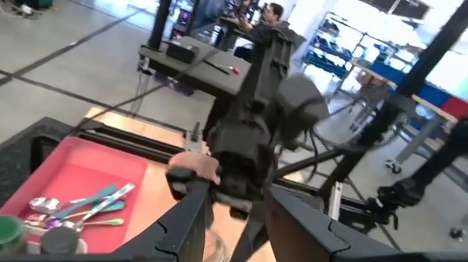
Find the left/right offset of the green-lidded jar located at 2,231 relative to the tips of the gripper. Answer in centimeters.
Left: 26.6 centimeters.
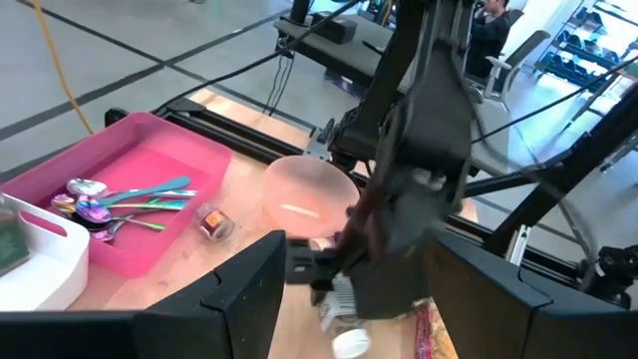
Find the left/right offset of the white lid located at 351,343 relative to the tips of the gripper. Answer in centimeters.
Right: 2.5 centimeters.
